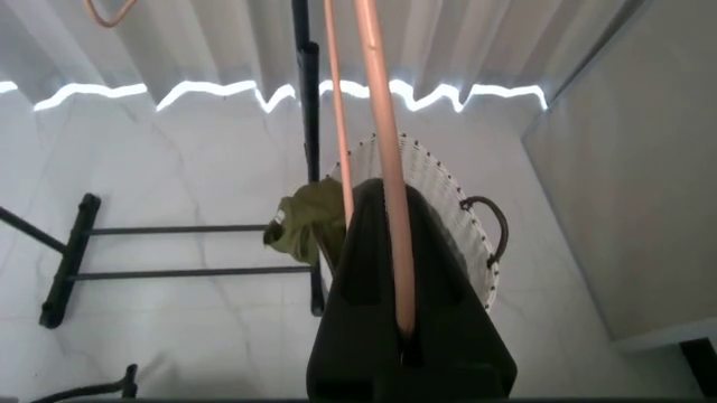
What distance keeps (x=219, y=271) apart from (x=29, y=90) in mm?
1056

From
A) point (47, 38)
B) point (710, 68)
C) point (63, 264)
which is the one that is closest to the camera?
point (710, 68)

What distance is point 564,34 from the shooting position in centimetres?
127.1

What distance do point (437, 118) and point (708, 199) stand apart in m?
0.853

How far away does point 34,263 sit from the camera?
1.065 m

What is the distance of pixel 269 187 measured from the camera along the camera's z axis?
1.249 metres

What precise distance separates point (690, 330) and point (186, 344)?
1310mm

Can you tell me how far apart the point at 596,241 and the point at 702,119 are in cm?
43.2

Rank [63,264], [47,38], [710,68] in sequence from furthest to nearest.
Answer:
[47,38], [63,264], [710,68]

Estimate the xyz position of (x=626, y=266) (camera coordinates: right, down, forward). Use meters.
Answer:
(0.788, 0.189, 1.037)

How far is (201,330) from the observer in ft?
3.337

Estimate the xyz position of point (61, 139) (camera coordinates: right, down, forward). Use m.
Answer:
(-1.051, -0.223, 1.272)

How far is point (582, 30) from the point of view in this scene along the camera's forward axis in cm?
124.5

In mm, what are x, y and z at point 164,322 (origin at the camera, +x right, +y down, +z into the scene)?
(-545, 345, 1019)

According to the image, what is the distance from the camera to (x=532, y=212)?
128.8cm

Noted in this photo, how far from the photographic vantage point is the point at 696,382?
104.1cm

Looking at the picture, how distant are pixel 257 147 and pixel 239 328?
0.635 meters

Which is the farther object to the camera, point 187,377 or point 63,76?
point 63,76

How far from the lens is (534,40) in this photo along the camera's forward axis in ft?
4.242

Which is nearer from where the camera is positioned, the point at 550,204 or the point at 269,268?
the point at 269,268

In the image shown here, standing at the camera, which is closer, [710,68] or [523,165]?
[710,68]

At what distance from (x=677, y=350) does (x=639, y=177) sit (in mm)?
573

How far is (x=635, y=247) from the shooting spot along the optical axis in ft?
3.319
